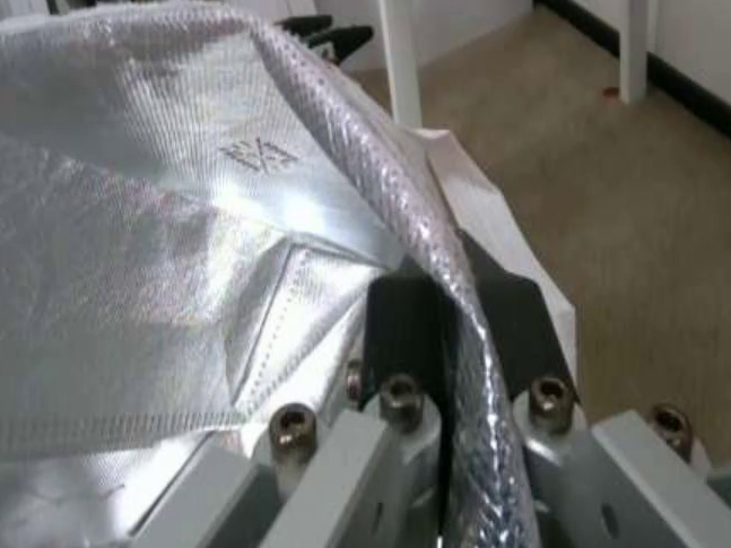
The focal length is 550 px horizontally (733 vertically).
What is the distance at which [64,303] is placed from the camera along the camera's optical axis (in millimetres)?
195

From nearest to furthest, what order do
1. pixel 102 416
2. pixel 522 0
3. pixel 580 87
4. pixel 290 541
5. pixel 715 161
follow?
1. pixel 290 541
2. pixel 102 416
3. pixel 715 161
4. pixel 580 87
5. pixel 522 0

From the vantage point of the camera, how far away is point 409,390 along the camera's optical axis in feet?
0.32

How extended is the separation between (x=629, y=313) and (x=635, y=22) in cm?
48.8

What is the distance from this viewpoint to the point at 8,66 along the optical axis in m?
0.16

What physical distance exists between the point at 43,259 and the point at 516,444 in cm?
16.8

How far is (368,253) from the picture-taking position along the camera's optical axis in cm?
17.7

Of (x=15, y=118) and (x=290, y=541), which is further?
(x=15, y=118)

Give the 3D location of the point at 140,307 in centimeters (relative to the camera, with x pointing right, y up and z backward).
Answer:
(-7.9, -0.9, -19.7)

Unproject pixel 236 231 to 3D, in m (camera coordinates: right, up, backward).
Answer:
(-0.043, 0.011, -0.189)

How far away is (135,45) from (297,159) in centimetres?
4.9

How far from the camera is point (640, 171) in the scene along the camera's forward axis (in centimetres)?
101.8

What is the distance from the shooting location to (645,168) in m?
1.02

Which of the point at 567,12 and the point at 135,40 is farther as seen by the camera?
the point at 567,12

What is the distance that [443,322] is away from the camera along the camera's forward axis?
0.362 feet

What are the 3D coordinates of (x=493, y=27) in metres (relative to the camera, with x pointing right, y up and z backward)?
(0.353, 0.510, -1.468)

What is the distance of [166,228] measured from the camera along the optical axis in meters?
0.19

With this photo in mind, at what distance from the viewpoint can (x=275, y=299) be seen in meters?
0.19

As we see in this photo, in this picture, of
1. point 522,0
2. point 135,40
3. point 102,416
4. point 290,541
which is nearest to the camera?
point 290,541

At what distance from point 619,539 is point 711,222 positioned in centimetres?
100.2

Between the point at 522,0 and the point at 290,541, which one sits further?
the point at 522,0

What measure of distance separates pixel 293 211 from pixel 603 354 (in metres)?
0.75

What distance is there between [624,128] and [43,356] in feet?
3.73
